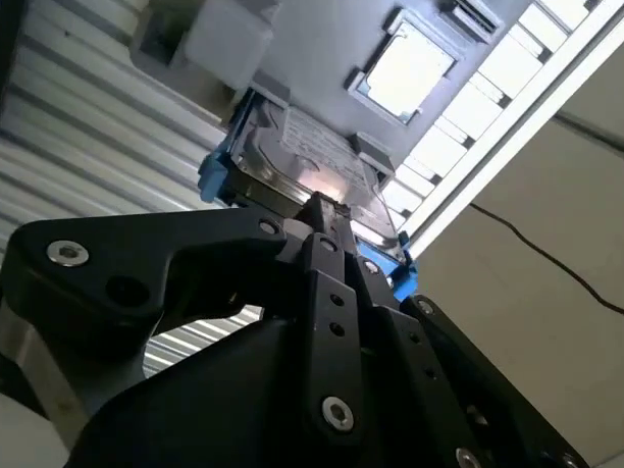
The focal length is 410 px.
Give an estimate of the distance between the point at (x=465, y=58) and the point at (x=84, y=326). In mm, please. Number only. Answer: 299
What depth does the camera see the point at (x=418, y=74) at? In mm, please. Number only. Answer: 288
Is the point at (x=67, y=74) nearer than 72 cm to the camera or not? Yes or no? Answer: Yes.
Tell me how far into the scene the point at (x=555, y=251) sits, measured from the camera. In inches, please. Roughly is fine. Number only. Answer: 54
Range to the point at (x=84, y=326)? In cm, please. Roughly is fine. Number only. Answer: 7
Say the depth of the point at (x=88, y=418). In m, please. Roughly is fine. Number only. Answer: 0.06
